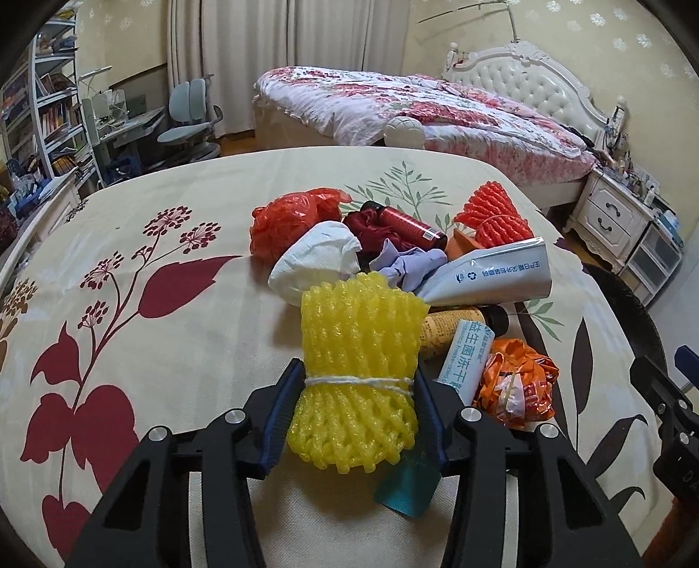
1. The floral-cloth counter located at 173,308 — depth? I need it in centimetres. Leave out the unit.
15.6
2. How far do you reckon the white crumpled tissue located at 318,262 is from the floral-cloth counter located at 173,308? I need it in centimetres. Leave out the unit.
10.9
3. Could you work out the distance between the orange crumpled wrapper located at 516,384 and the silver squeezed tube located at 494,277? I need it in centimetres. Leave out the unit.
6.3
4. Please report the distance between the lens and the red plastic bag located at 293,219. I need it in centimetres. Leave out the unit.
15.8
5. Checking: how far is the orange crumpled wrapper located at 516,384 from my camera right now? I need it in centimetres. Leave out the unit.
9.3
6. distance from camera to the white crumpled tissue located at 318,262? I need it in centimetres. Leave out the unit.
13.3
7. Tell me how far into the scene the silver squeezed tube located at 494,277 sits, measured from the camera. I need it in centimetres. Leave out the unit.
13.6
